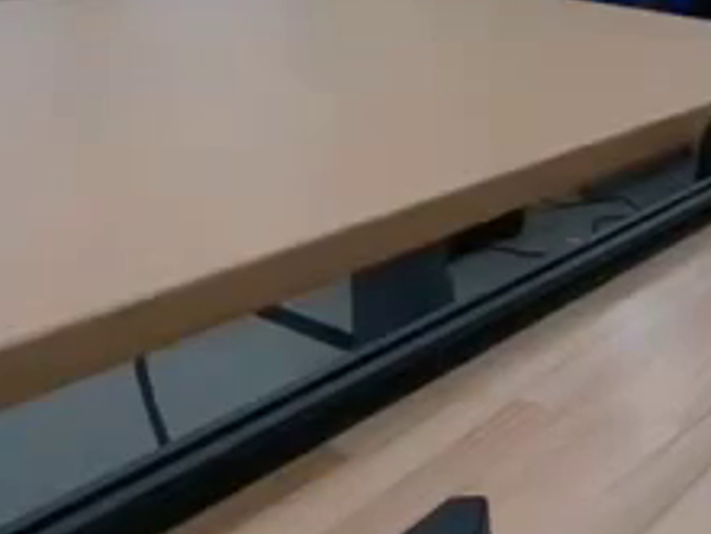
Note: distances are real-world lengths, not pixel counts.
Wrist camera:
> Checking: how far is the spot at pixel (612, 110) from the spot at pixel (664, 281)?
approx 224 mm
> Checking: how far is the spot at pixel (62, 14) from the spot at pixel (519, 69)?
approx 460 mm
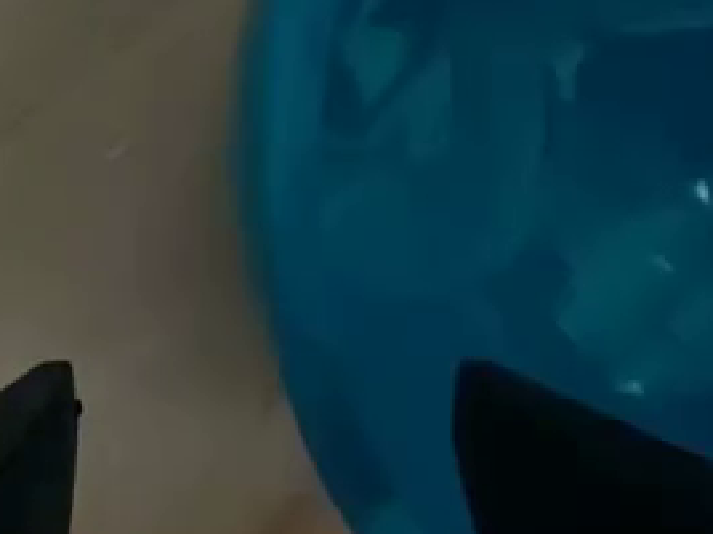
> Checking: how far is the spot at pixel (639, 160) from the spot at pixel (243, 14)?
approx 85 mm
> Checking: how far is the spot at pixel (248, 35) from the spot at pixel (480, 163)?
approx 51 mm
